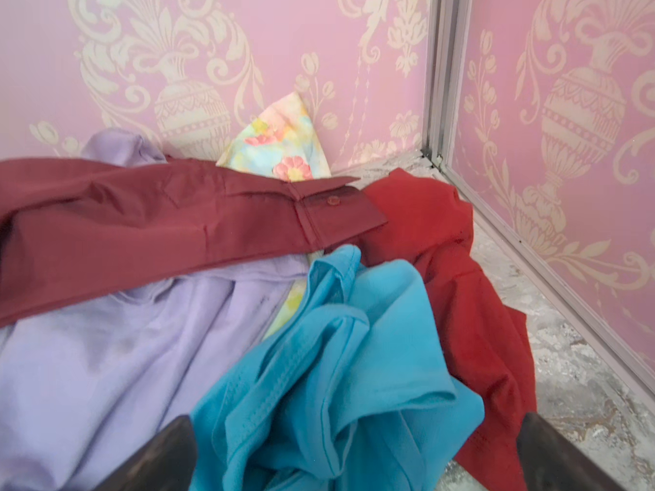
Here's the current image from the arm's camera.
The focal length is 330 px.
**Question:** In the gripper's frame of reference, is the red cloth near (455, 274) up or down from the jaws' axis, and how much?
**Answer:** Down: 0.043 metres

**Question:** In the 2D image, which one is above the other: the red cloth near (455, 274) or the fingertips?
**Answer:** The red cloth near (455, 274)

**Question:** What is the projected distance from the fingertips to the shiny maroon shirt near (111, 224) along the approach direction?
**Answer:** 0.139 metres

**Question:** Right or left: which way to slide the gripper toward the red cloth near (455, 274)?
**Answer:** Right

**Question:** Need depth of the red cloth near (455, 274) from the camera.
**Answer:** 0.248 metres

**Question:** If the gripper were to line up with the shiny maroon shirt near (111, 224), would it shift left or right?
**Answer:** Left

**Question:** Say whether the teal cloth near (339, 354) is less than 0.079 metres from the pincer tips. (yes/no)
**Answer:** Yes

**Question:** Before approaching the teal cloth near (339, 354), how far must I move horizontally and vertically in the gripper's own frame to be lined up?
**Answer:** Left: 0.005 metres and down: 0.024 metres

